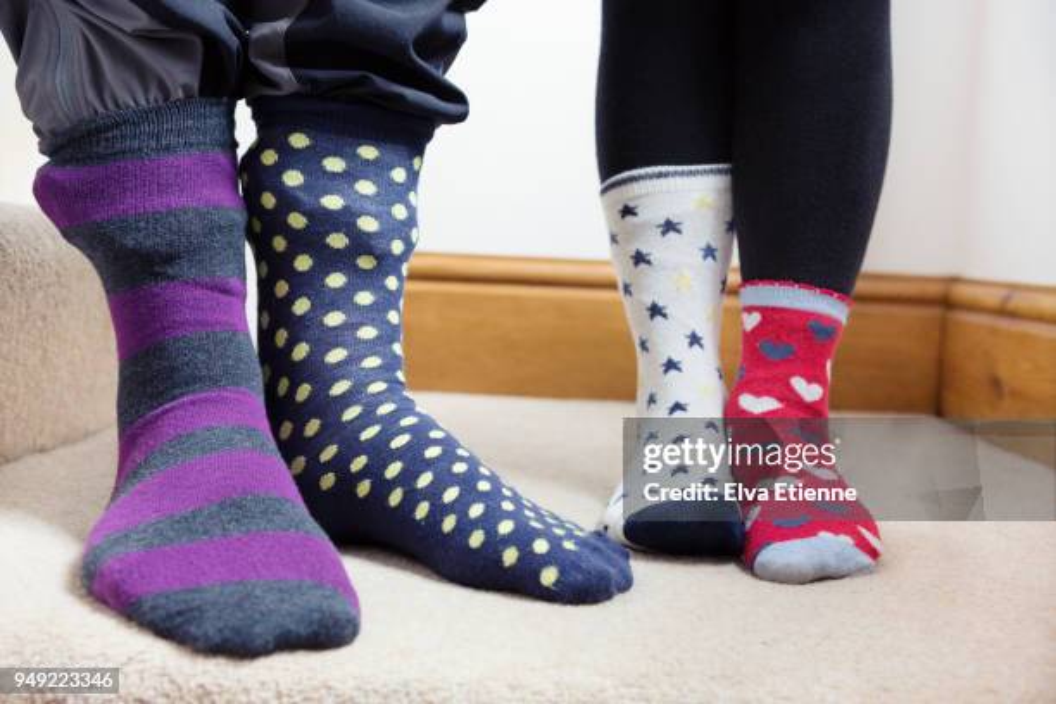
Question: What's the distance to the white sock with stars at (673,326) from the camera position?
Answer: The estimated depth of the white sock with stars at (673,326) from the camera is 96.8 centimeters.

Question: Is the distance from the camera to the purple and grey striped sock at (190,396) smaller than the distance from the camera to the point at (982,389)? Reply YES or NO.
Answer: YES.

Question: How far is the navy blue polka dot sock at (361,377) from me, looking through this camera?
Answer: From where the picture was taken, the navy blue polka dot sock at (361,377) is about 88.8 centimeters away.

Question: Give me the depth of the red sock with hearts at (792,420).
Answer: Relative to the camera, the red sock with hearts at (792,420) sits at a depth of 93.1 centimeters.

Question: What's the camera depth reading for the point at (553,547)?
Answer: From the lens, the point at (553,547) is about 81.6 centimeters away.

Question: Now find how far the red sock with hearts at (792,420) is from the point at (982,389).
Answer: The segment joining the point at (982,389) and the red sock with hearts at (792,420) has a length of 55.8 centimeters.

